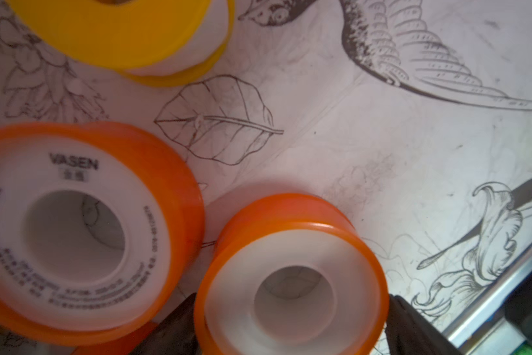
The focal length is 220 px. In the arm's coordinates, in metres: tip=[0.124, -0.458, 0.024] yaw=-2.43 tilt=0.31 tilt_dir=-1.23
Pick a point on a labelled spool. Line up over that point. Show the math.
Labelled spool: at (76, 228)
Going straight down, the gripper lands at: (295, 288)
Gap right in the picture ≈ -0.089 m
Gap up in the picture ≈ 0.035 m
Picture right, in the arm's axes = (cos(yaw), sin(yaw)) = (cos(-2.43), sin(-2.43)) = (-0.757, -0.653)
Picture up, in the arm's axes = (-sin(yaw), cos(yaw)) = (0.653, -0.757)
Move = gap right · picture right + gap up · picture up = -0.089 · (-0.757, -0.653) + 0.035 · (0.653, -0.757) = (0.090, 0.032) m
Target = tip + move = (0.124, -0.458) + (0.090, 0.032) = (0.214, -0.426) m
Length of the move = √(0.090² + 0.032²) = 0.096 m
Lined up before moving (within 0.02 m)? 0.096 ≥ 0.02, so no
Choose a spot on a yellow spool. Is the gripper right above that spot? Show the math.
Yellow spool: at (113, 32)
Going straight down, the gripper lands at: (295, 288)
Gap right in the picture ≈ -0.051 m
Gap up in the picture ≈ 0.094 m
Picture right, in the arm's axes = (cos(yaw), sin(yaw)) = (cos(-2.43), sin(-2.43)) = (-0.757, -0.653)
Picture up, in the arm's axes = (-sin(yaw), cos(yaw)) = (0.653, -0.757)
Move = gap right · picture right + gap up · picture up = -0.051 · (-0.757, -0.653) + 0.094 · (0.653, -0.757) = (0.100, -0.038) m
Target = tip + move = (0.124, -0.458) + (0.100, -0.038) = (0.224, -0.496) m
Length of the move = √(0.100² + (-0.038)²) = 0.107 m
Lined up (within 0.02 m)? 0.107 ≥ 0.02, so no
